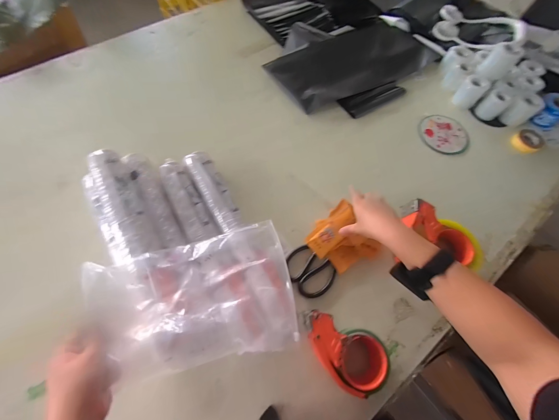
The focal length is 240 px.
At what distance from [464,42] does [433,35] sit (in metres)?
0.105

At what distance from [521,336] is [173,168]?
0.610 meters

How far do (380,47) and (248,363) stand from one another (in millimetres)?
945

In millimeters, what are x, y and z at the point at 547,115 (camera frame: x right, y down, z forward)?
(759, -267, 692)

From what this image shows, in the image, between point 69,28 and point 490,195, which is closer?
point 490,195

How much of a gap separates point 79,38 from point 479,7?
5.409ft

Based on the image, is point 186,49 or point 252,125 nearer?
point 252,125

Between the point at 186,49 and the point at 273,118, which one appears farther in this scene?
the point at 186,49

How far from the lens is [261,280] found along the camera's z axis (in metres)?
0.440

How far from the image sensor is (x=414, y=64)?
2.542 feet

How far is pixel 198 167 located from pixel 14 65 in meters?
0.740

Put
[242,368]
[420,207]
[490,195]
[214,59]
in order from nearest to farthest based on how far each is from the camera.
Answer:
[242,368]
[420,207]
[490,195]
[214,59]

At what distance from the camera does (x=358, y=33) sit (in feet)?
2.508

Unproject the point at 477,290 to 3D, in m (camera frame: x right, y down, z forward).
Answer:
(0.261, 0.106, 0.321)

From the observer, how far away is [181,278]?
0.385m

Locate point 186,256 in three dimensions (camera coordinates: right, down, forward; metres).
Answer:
(-0.144, 0.072, 0.379)

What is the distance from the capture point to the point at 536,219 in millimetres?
587

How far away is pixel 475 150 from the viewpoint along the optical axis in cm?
66.6

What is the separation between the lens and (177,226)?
0.498 metres

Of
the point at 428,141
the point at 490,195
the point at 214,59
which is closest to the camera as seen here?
the point at 490,195

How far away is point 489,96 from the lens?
705mm

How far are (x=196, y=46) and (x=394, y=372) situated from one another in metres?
1.022

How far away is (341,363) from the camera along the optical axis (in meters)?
0.400
